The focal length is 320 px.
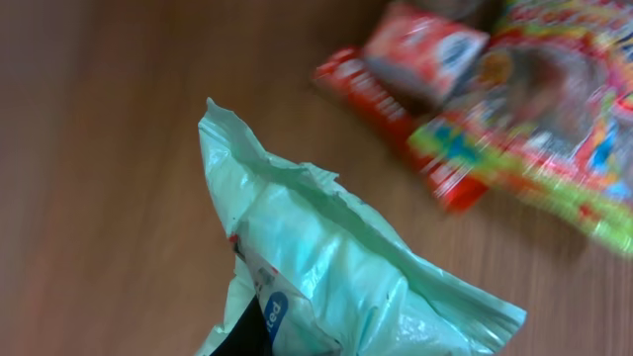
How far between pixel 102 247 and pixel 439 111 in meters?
0.322

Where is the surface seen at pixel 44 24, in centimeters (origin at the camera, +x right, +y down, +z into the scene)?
(-32.4, -18.3, 38.2)

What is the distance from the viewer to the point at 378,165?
26.3cm

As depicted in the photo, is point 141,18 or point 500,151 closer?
point 500,151

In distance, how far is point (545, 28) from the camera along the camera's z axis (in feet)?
0.759

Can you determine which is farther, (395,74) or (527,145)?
(395,74)

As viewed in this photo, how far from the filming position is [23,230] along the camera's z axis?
31.7 cm

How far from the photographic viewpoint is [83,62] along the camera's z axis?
356 millimetres

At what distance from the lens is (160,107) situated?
0.322 metres

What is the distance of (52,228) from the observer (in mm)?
314

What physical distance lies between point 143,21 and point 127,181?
7.22 inches

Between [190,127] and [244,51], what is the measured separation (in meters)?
0.092

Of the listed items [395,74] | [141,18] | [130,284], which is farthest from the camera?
[141,18]

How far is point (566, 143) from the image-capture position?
206 mm

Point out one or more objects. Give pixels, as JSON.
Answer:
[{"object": "pale green packet", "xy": [347, 267]}]

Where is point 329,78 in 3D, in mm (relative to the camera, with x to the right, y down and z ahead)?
(14, -87, 285)

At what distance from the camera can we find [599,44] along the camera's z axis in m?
0.219

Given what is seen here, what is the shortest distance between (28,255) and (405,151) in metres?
0.369
